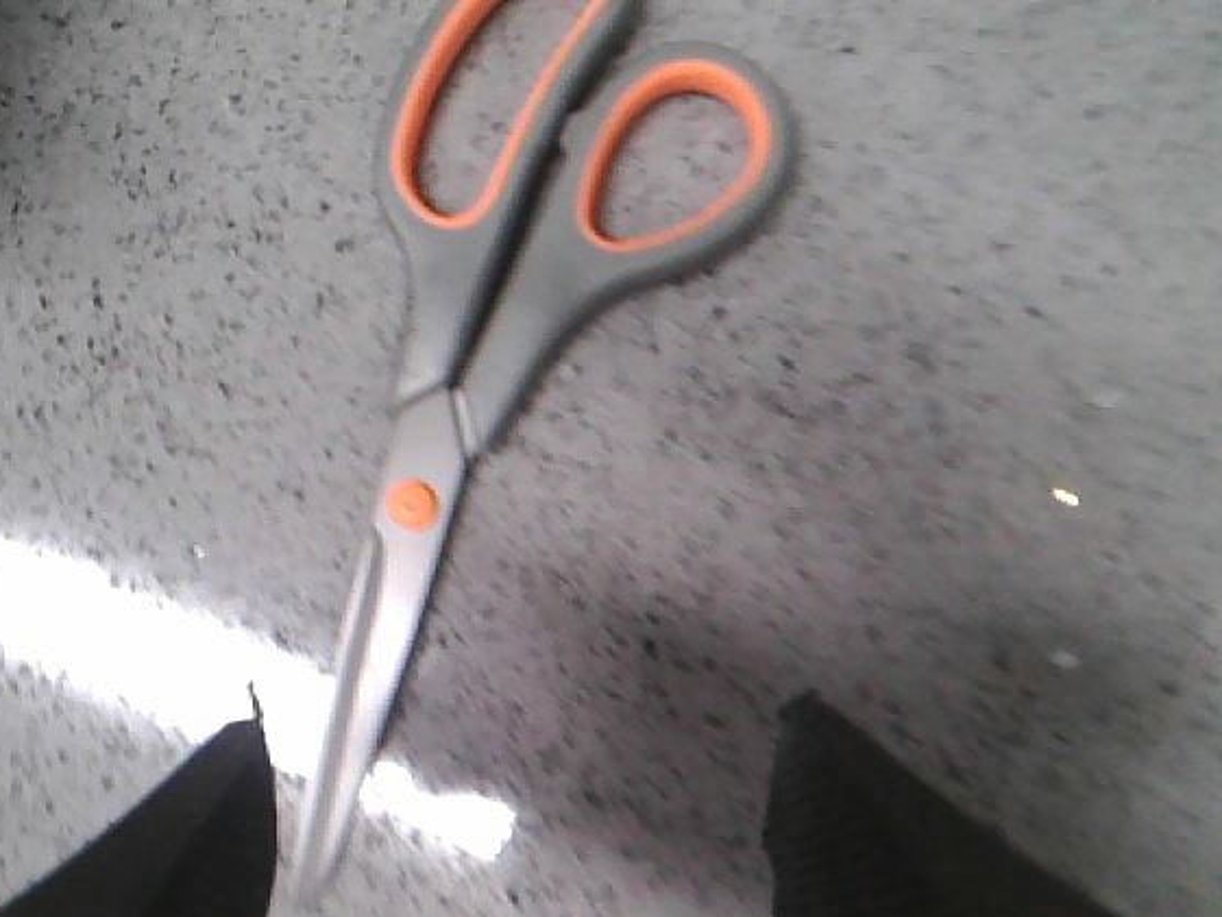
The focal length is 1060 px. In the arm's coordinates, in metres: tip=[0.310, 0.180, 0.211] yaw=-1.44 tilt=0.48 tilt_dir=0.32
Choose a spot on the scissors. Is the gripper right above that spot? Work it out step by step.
Scissors: pixel (512, 271)
Spot straight below the gripper: (583, 709)
Gap right in the image ~ -0.010 m
Gap up in the image ~ 0.087 m
Image right, in the arm's axes = (cos(yaw), sin(yaw)) = (cos(-1.44), sin(-1.44)) = (0.130, -0.991)
Image up, in the arm's axes = (-sin(yaw), cos(yaw)) = (0.991, 0.130)
Move = gap right * image right + gap up * image up = -0.010 * (0.130, -0.991) + 0.087 * (0.991, 0.130) = (0.085, 0.021) m
Target = tip + move = (0.310, 0.180) + (0.085, 0.021) = (0.395, 0.201) m
Length of the move = sqrt(0.085**2 + 0.021**2) = 0.088 m
Lined up (within 0.02 m)? 0.088 >= 0.02, so no
